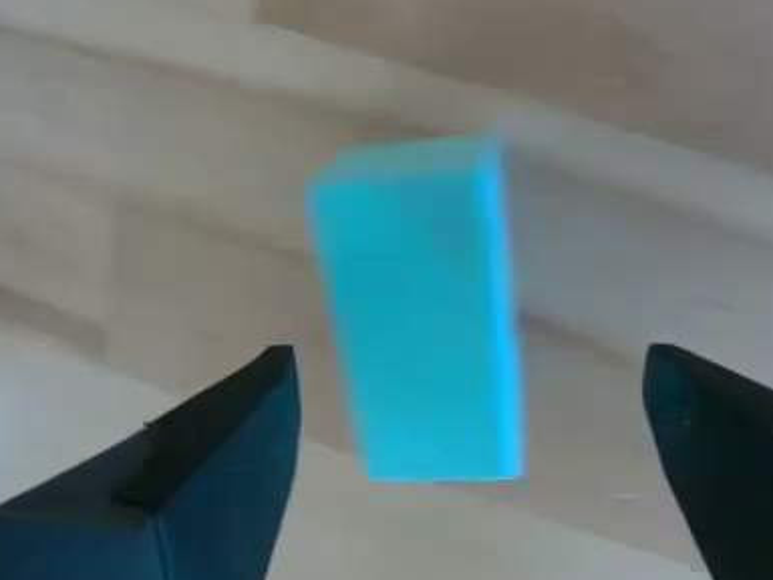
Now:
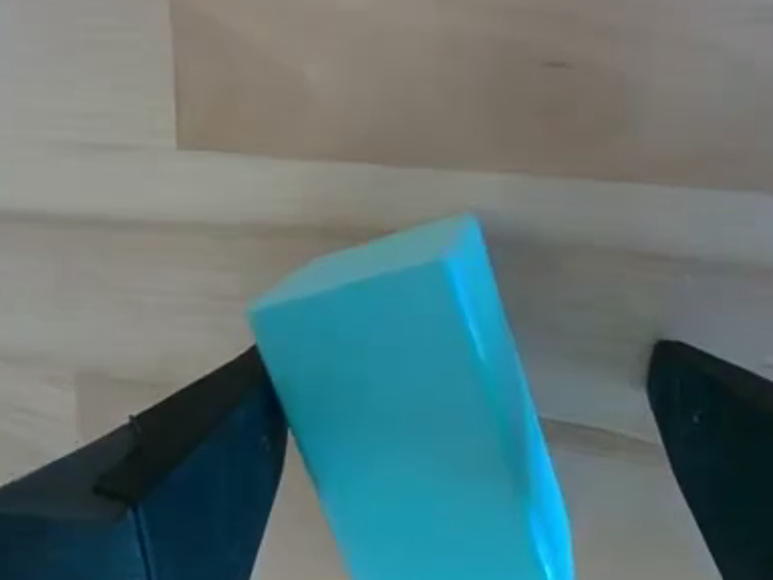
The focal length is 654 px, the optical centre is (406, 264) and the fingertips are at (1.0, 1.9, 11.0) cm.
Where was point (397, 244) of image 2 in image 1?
[435, 149]
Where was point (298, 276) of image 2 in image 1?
[349, 162]
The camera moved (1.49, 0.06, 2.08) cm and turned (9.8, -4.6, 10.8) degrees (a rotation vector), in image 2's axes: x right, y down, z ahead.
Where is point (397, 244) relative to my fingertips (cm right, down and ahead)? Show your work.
In image 1: (435, 149)
Lens distortion: small
Corrected for the turn = (435, 149) rotated by (-9.8, 4.6, -10.8) degrees = (475, 253)
Disparity in x = 475 − 397 = 78 px
Pixels from centre = 475 − 406 = 69 px
Depth = (focal length × move right − pixels from centre × move ahead) ÷ disparity = (654 × 1.49 − 69 × 2.08) ÷ 78 = (974.46 − 143.52) ÷ 78 = 830.94 ÷ 78 = 10.7 cm
Right of the camera = (x − centre x) × depth ÷ focal length = (397 − 406) × 10.7 ÷ 654 = -0.1 cm
Down from the camera = (y − centre y) × depth ÷ focal length = (244 − 264) × 10.7 ÷ 654 = -0.3 cm
Offset = (right, down, depth) − fingertips = (-0.1, -0.3, 10.7) − (1.0, 1.9, 11.0) = (-1.1, -2.2, -0.3) cm
Between the fingers? no
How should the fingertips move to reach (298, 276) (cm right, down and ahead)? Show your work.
In image 1: (349, 162)
Lens distortion: small
Corrected for the turn = (349, 162) rotated by (-9.8, 4.6, -10.8) degrees = (394, 282)
Disparity in x = 394 − 298 = 96 px
Pixels from centre = 394 − 406 = -12 px
Depth = (focal length × move right − pixels from centre × move ahead) ÷ disparity = (654 × 1.49 − (-12) × 2.08) ÷ 96 = (974.46 − (-24.96)) ÷ 96 = 999.42 ÷ 96 = 10.4 cm
Right of the camera = (x − centre x) × depth ÷ focal length = (298 − 406) × 10.4 ÷ 654 = -1.7 cm
Down from the camera = (y − centre y) × depth ÷ focal length = (276 − 264) × 10.4 ÷ 654 = 0.2 cm
Offset = (right, down, depth) − fingertips = (-1.7, 0.2, 10.4) − (1.0, 1.9, 11.0) = (-2.7, -1.7, -0.6) cm
Between the fingers? no
